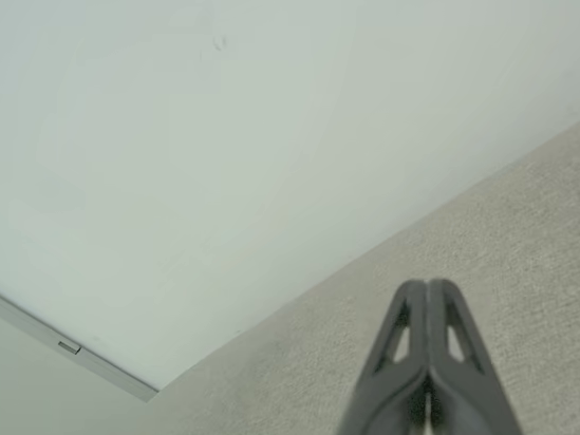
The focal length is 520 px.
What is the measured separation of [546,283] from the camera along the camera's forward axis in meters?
0.27

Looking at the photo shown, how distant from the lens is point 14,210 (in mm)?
917

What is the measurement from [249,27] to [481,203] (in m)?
0.35

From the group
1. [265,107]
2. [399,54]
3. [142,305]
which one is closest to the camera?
[399,54]

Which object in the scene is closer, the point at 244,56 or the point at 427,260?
the point at 427,260

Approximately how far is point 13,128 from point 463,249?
682 mm

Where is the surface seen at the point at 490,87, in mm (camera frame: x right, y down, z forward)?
(224, -150, 566)

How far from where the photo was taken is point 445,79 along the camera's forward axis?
58.1cm

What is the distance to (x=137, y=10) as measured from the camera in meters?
0.67

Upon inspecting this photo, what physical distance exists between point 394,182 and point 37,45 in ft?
1.53

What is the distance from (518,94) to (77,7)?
0.52 meters

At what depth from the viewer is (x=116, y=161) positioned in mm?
798

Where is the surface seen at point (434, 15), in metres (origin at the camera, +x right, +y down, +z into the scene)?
(0.153, -0.216, 0.549)

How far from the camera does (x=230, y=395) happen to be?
527mm

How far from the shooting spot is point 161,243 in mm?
861

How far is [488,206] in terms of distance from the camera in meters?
0.41

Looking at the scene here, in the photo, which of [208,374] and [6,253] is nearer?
[208,374]

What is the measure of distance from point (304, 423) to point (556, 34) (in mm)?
460

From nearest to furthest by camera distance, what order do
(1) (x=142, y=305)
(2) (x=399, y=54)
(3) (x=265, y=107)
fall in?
(2) (x=399, y=54) → (3) (x=265, y=107) → (1) (x=142, y=305)

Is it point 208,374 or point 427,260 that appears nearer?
point 427,260

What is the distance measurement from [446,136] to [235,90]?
26.2 centimetres

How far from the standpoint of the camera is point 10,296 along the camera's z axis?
105.1 centimetres

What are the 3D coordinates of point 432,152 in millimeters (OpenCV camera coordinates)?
(175, -83, 632)
